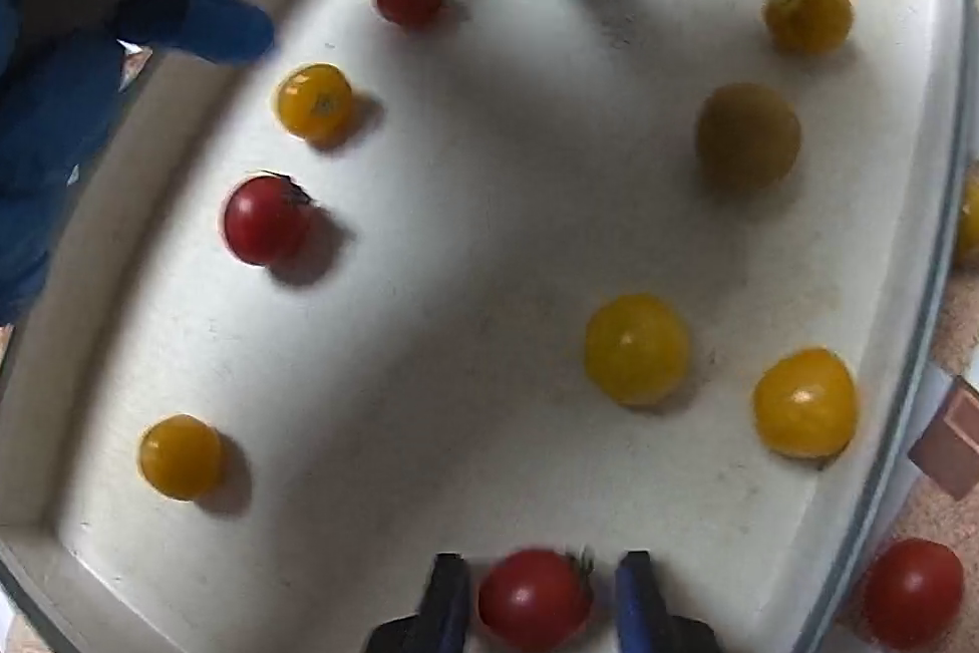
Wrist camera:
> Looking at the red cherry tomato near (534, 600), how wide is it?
About 2 cm.
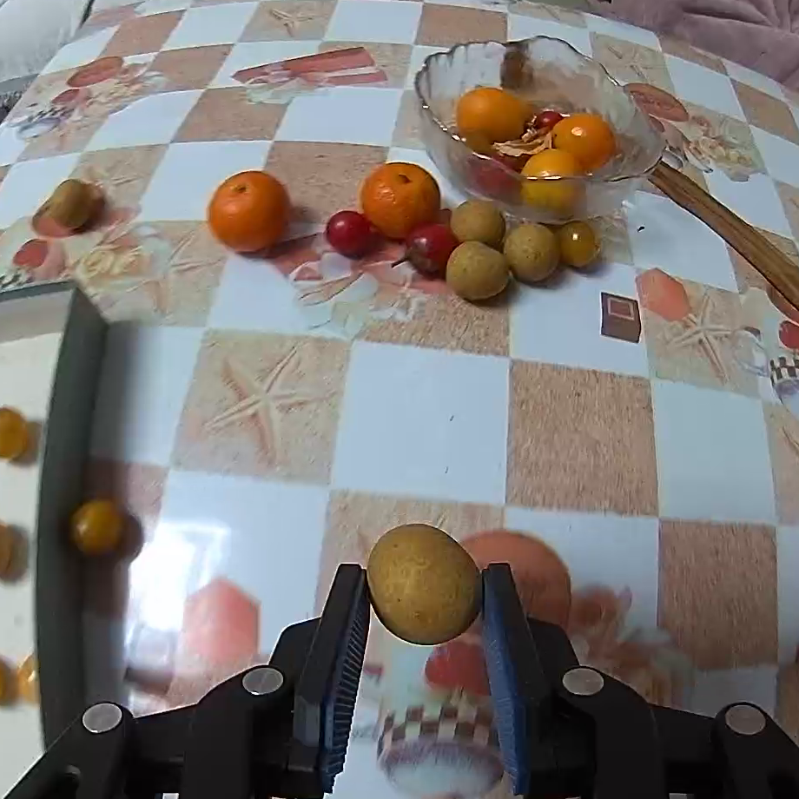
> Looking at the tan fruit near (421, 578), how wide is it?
About 2 cm.
